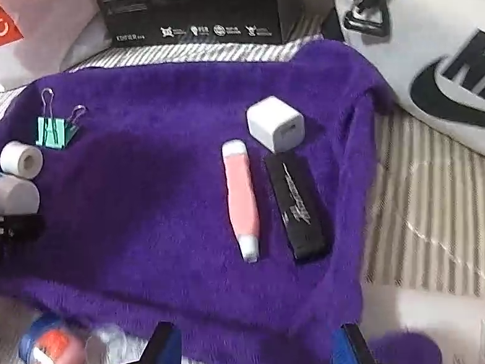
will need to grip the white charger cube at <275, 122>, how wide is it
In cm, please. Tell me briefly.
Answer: Maybe 4.2 centimeters.
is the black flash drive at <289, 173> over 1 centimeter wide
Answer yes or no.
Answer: Yes.
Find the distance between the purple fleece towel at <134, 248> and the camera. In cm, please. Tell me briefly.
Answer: It's roughly 23.3 centimeters from the lens.
